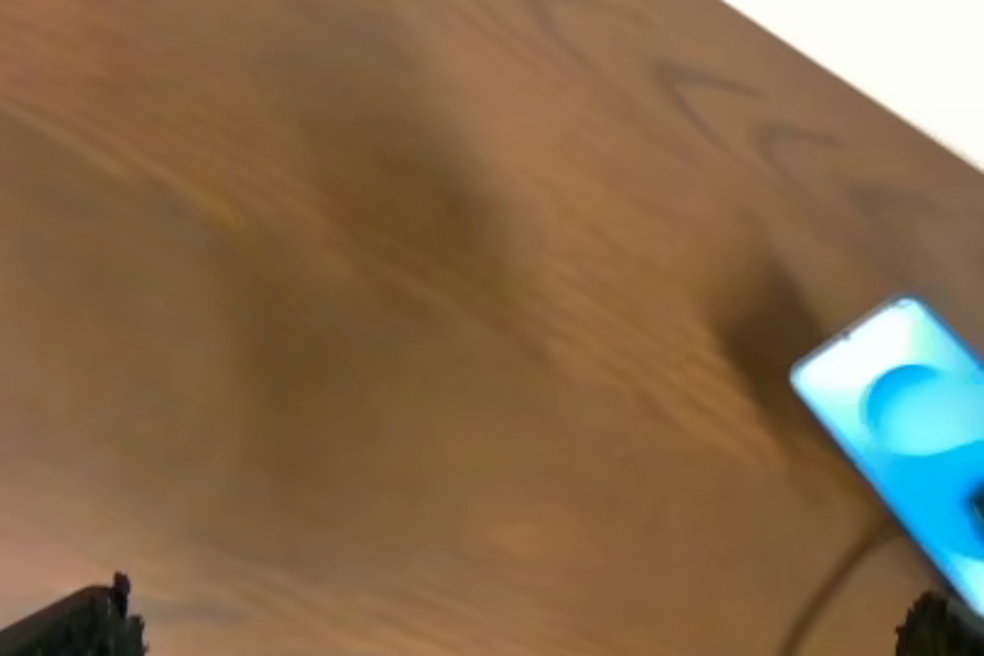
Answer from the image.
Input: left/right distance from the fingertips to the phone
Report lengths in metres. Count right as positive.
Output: 0.187
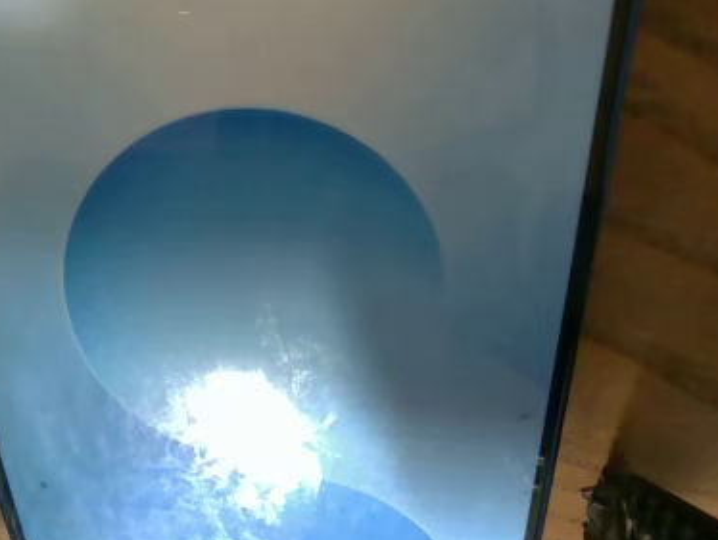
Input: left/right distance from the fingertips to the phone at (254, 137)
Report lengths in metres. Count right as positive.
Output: -0.003
